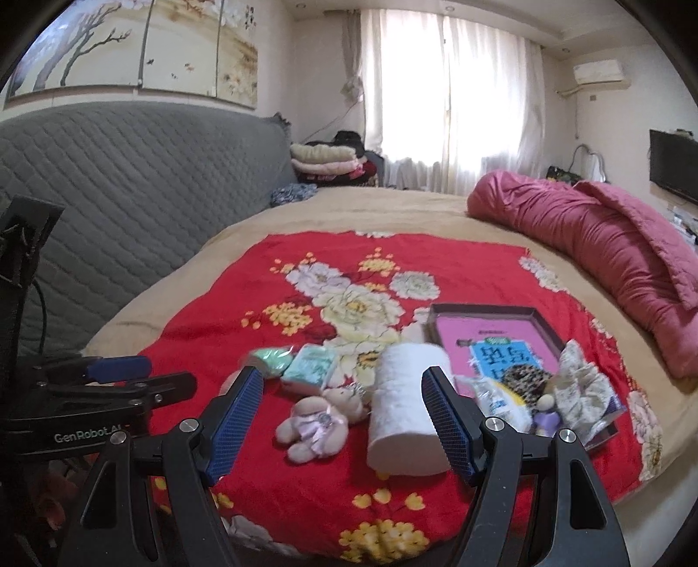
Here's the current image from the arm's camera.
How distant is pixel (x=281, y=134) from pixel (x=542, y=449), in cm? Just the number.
202.2
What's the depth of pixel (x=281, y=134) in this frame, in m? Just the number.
1.605
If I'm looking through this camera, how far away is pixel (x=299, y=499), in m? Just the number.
0.202
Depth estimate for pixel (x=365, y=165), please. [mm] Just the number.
2250
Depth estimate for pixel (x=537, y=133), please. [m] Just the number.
2.080
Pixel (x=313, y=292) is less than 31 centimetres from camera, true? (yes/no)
No
